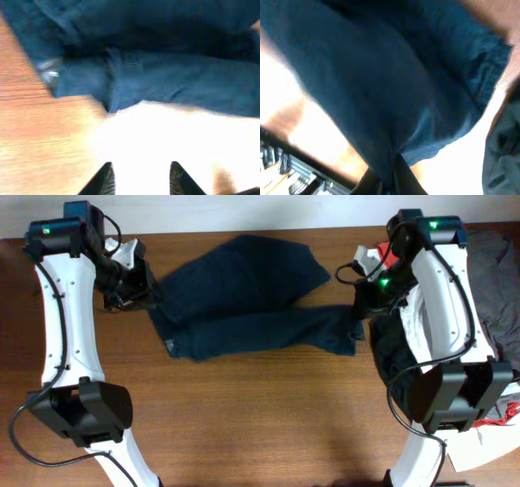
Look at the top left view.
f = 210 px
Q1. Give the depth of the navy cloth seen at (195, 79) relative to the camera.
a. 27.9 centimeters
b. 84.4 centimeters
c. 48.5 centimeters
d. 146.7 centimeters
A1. a.

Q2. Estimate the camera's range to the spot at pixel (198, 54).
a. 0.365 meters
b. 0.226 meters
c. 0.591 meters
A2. a.

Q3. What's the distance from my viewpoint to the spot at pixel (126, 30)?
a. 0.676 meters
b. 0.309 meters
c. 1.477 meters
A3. b.

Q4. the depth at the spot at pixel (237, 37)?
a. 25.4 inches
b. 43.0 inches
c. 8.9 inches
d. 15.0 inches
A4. d.

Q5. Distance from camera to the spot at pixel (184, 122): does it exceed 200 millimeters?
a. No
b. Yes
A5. b.

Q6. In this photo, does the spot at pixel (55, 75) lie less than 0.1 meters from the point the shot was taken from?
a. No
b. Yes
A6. a.

